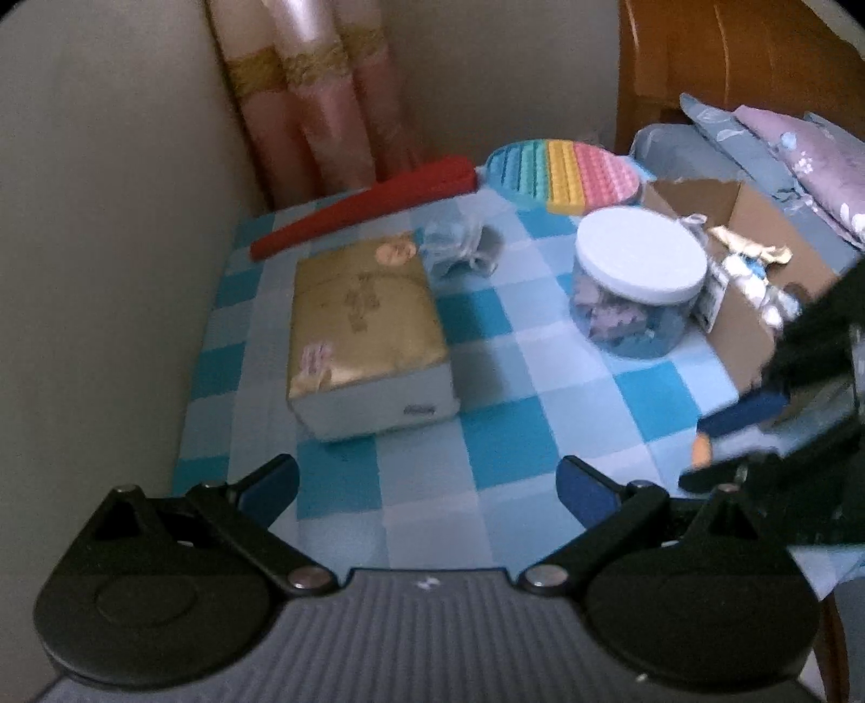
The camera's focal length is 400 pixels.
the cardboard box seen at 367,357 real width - 4 inches.
